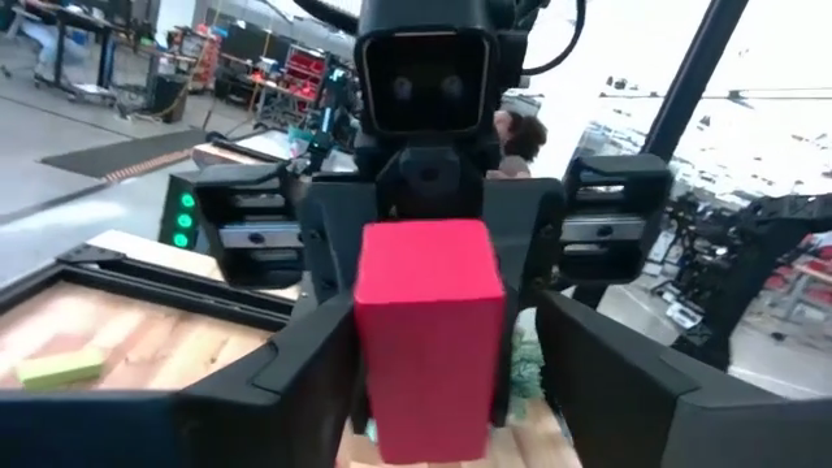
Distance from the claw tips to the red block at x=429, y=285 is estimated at 0.02 m.
